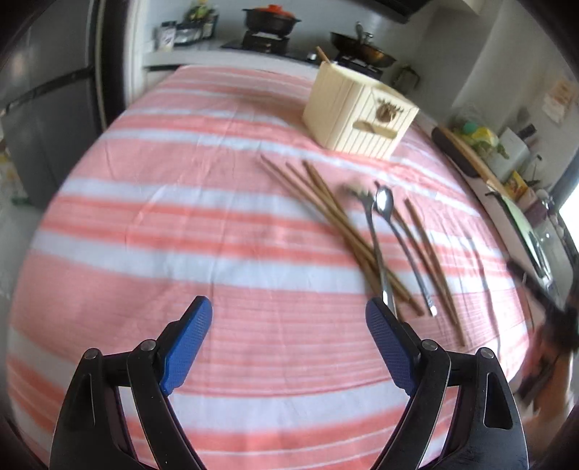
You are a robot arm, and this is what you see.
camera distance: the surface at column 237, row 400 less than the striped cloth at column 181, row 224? yes
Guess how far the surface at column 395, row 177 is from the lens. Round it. ~35 centimeters
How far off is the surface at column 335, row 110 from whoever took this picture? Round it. ~29 centimeters
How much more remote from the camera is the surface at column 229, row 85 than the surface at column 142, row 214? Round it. ~23 centimeters
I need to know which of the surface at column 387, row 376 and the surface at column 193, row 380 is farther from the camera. the surface at column 387, row 376
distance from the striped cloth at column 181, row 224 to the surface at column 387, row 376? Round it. ~23 centimeters
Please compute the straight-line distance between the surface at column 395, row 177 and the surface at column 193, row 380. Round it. ~40 centimeters
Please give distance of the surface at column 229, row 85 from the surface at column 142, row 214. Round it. ~40 centimeters
